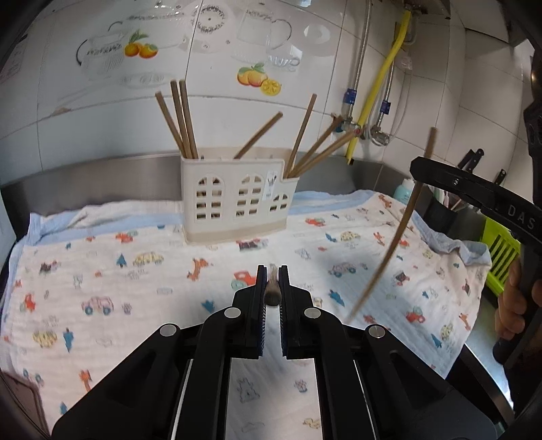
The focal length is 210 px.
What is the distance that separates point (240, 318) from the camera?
0.248 ft

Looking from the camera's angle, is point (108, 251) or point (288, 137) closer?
point (108, 251)

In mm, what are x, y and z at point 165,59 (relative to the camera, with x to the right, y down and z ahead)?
(-190, -283, 251)

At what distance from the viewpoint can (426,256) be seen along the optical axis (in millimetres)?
410

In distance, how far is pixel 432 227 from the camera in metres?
0.503

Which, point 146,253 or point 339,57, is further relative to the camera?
point 339,57

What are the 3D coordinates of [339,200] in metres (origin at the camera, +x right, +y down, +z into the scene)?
(0.191, -0.053, 0.575)

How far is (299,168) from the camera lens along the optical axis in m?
0.343

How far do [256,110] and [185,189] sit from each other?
0.784 feet

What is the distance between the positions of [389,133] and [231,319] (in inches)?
30.37

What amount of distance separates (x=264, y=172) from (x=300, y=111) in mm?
238

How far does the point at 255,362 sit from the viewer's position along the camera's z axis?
0.609ft

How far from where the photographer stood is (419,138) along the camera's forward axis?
0.520 meters

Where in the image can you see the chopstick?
[272,293]

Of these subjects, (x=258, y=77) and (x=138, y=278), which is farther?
(x=258, y=77)

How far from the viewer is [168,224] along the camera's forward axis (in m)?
0.346

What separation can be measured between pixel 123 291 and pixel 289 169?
1.017 feet

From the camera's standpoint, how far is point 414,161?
0.129 meters
